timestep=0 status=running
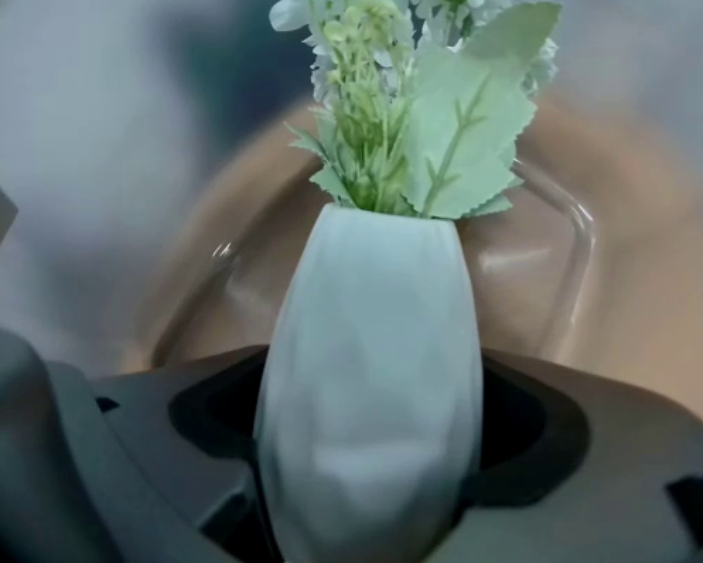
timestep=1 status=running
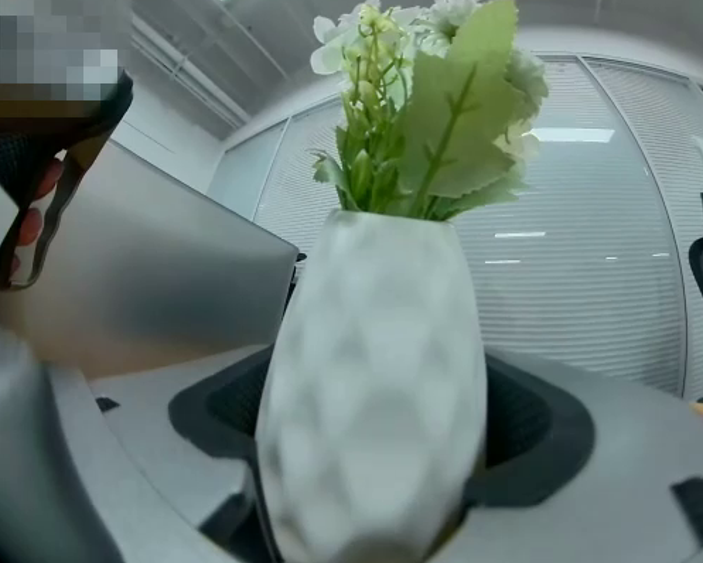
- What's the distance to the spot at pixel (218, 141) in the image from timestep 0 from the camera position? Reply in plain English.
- Roughly 0.25 meters from the viewpoint.
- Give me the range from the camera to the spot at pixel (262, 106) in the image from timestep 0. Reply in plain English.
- The camera is 0.25 meters from the spot at pixel (262, 106) in the image from timestep 0.
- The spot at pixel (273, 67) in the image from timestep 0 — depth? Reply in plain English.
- That's 0.24 meters.
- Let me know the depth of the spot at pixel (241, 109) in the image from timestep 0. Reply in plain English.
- That's 0.25 meters.
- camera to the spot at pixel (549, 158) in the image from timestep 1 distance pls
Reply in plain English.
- I'd say 0.53 meters.
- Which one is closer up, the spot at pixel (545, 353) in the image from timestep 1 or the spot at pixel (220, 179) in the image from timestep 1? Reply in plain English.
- The spot at pixel (545, 353) in the image from timestep 1 is in front.
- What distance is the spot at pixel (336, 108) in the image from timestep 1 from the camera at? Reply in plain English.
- Its depth is about 1.19 meters.
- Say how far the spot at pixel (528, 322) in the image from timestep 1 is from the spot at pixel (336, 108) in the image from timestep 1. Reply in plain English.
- 1.64 meters or so.
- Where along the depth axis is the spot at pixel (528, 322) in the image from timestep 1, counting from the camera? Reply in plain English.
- 0.54 meters.
